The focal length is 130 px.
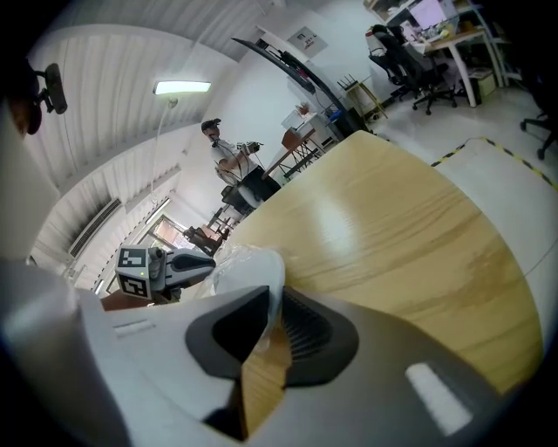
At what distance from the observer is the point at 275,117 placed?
2.367 meters

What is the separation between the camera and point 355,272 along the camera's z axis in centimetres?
9.7

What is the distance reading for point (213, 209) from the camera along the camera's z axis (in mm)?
4595

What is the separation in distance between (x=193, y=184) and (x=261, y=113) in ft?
10.454

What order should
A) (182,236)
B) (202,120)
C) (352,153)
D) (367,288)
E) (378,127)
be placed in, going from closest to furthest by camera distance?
(367,288) < (352,153) < (378,127) < (202,120) < (182,236)

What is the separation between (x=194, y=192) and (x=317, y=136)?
14.010 feet

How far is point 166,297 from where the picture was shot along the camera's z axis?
0.191 metres

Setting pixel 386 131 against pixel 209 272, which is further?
pixel 386 131

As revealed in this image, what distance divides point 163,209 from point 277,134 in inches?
195.29

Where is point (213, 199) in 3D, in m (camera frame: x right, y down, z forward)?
(-2.232, -0.789, 4.255)

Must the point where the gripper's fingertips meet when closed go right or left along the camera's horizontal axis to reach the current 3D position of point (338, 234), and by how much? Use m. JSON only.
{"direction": "right", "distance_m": 0.074}

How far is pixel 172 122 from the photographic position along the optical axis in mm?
1929

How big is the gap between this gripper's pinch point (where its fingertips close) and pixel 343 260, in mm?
71

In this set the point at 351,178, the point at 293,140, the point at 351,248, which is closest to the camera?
the point at 351,248

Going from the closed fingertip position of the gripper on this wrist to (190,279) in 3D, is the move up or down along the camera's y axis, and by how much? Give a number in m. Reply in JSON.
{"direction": "down", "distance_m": 0.057}

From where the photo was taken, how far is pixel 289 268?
16.2cm

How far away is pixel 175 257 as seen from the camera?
23.7 centimetres

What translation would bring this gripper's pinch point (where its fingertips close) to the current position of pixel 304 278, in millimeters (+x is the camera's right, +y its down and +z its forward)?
(36, 7, 29)

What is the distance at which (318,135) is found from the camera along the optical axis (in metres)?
2.544

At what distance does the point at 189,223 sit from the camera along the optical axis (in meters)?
4.726

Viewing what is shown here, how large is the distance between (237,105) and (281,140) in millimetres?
1276

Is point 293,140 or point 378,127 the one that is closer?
point 293,140

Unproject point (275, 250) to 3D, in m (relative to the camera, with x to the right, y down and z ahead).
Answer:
(-0.003, 0.046, 0.214)

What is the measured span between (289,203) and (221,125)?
140.08 inches

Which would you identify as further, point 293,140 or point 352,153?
point 293,140

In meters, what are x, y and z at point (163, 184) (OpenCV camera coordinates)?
(-3.435, -1.133, 3.148)

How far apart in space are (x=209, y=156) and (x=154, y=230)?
3.537 meters
